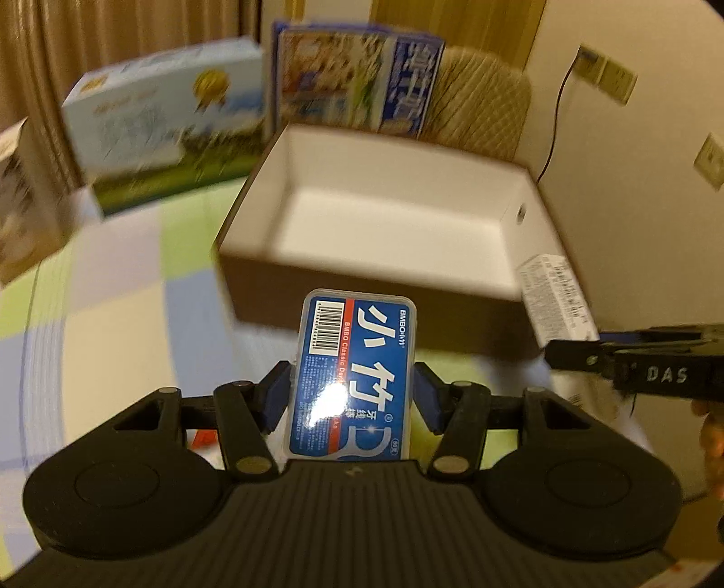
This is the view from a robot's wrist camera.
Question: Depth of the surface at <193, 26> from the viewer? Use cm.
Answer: 85.0 cm

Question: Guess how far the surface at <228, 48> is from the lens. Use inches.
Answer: 14.1 in

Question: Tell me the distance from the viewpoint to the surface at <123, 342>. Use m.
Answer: 0.303 m

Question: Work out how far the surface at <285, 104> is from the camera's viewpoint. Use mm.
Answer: 479 mm

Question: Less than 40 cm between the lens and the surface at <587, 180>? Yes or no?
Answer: No

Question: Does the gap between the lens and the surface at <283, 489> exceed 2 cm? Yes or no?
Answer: Yes

